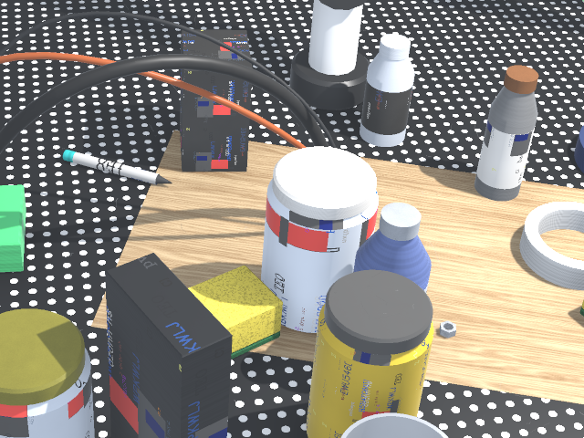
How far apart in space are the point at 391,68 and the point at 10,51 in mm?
439

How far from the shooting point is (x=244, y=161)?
1126 mm

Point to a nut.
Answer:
[445,328]

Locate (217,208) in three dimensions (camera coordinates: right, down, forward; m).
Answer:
(-0.070, -0.010, 1.085)

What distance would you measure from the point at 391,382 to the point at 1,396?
0.258m

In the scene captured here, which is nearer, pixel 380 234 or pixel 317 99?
pixel 380 234

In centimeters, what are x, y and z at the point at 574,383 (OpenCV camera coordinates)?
(23.0, 13.4, 93.6)

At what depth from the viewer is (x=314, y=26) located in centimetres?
120.6

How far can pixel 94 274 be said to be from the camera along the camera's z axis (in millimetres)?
1000

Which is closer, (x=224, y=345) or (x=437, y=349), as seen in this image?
(x=224, y=345)

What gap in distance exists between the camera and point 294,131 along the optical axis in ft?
3.928

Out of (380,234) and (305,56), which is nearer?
(380,234)

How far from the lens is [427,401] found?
90.9cm

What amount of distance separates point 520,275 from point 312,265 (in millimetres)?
232

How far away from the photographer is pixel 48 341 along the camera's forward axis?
29.57 inches

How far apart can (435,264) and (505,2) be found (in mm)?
547

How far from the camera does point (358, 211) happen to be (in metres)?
0.889

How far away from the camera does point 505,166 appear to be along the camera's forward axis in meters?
1.100
